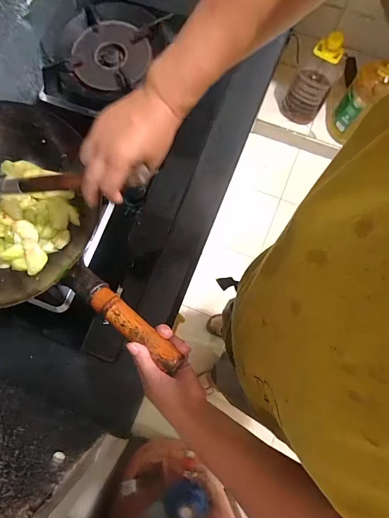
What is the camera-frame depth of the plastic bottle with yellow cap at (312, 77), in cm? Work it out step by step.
Opposite edges: (342, 33), (290, 121)
True size across the line of sight ≈ 37.6 cm
Size in pixels = √((342 − 290)² + (121 − 33)²) = 102 px
Focal length ≈ 330 px
Distance = focal length × true size / size in pixels = 330 × 37.6 / 102 = 121.6 cm
